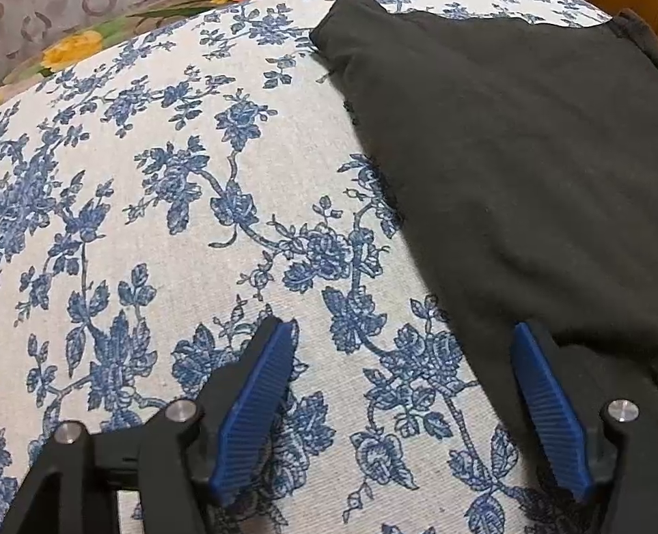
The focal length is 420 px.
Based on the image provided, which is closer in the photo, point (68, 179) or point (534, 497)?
point (534, 497)

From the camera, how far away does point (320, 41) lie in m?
0.215

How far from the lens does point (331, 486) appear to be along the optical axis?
10.6 cm

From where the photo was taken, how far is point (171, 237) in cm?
15.9

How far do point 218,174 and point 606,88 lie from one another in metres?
0.212

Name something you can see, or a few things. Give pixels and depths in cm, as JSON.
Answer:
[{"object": "blue-flowered white cloth", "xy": [136, 190], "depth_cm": 17.6}, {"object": "black pants", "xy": [573, 177], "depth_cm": 13.9}]

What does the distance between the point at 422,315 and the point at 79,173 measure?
7.18 inches

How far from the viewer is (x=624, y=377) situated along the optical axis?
10.2 centimetres

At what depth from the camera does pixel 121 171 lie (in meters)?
0.185

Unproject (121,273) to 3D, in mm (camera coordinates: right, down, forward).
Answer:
(-82, 4, 151)

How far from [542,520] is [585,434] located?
0.157ft

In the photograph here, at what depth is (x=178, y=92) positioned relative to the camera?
0.218m

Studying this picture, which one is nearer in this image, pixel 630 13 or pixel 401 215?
pixel 401 215

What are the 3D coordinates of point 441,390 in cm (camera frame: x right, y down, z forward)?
(3.2, 3.7, 11.7)

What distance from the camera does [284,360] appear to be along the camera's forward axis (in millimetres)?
116

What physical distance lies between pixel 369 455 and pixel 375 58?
165mm

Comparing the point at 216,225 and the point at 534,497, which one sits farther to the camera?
the point at 216,225

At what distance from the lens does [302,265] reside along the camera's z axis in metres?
0.146
